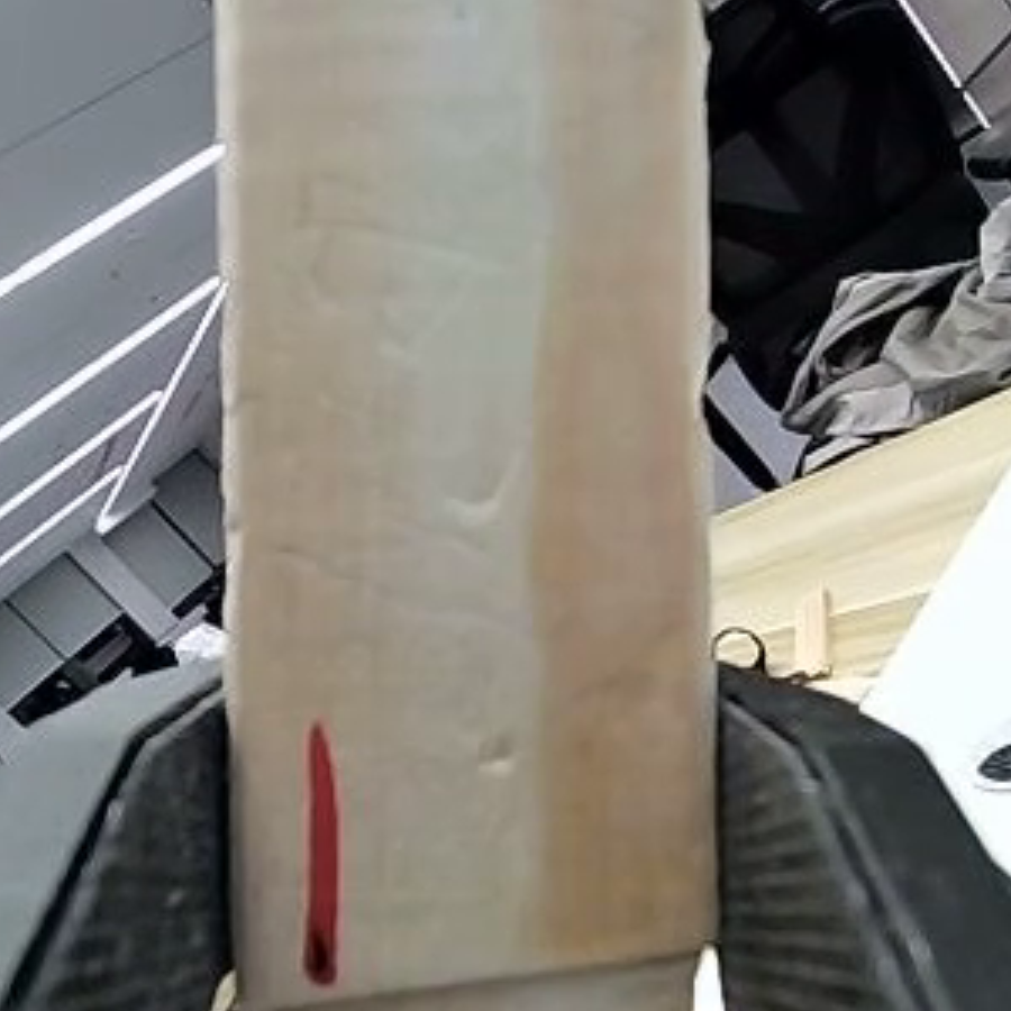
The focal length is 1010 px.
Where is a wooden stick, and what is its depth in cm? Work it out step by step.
Location: (460, 45)
Endpoints: (235, 577), (707, 569)
Span in the image = sqrt((707 - 235)^2 + (577 - 569)^2) = 472 px
Real span: about 3.9 cm
Distance from the camera = focal length * real span / span in the image = 1010 * 3.9 / 472 = 8.3 cm
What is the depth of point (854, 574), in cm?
79.4
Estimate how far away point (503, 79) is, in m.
0.08
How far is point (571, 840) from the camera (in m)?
0.08
